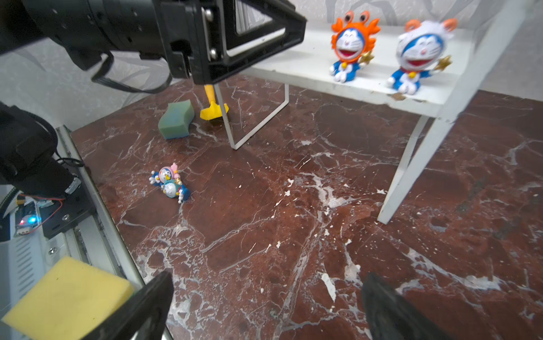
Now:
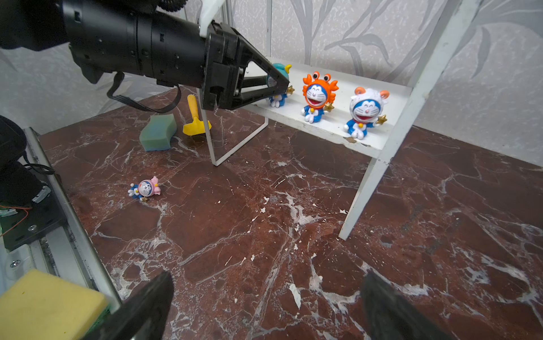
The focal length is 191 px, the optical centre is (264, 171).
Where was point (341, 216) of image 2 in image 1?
[379, 197]
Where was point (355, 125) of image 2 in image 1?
[404, 76]
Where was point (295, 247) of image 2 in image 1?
[326, 233]
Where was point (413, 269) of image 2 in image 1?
[478, 258]
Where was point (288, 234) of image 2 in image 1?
[317, 218]
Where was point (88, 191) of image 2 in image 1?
[114, 181]
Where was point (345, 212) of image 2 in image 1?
[384, 192]
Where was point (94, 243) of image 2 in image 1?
[120, 231]
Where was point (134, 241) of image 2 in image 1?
[157, 229]
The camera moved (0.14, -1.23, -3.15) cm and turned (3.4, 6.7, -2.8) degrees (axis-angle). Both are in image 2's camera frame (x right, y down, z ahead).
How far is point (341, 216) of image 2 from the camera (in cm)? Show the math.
Match in image 1: (379, 197)
Lens distortion: small
Corrected for the turn = (379, 197) rotated by (-3.4, -6.7, 2.8) degrees = (350, 212)
Shift in x = 350 - 341 = 9 px, too small to triangulate
Depth by eye ≈ 33.4 cm
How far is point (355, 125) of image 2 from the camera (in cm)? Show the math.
Match in image 1: (404, 76)
Lens distortion: small, but non-square pixels can throw off triangulation
Depth by eye ≈ 20.9 cm
